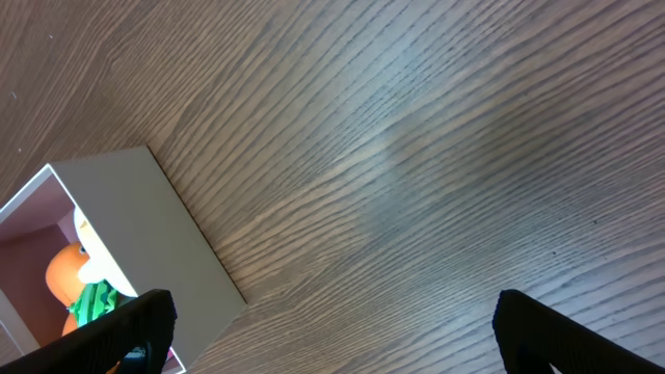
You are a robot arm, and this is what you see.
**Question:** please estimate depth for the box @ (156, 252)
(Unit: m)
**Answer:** 0.281 meters

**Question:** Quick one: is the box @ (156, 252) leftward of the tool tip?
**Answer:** yes

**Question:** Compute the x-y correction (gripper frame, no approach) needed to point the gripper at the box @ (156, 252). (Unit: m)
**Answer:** left by 0.146 meters; down by 0.097 meters

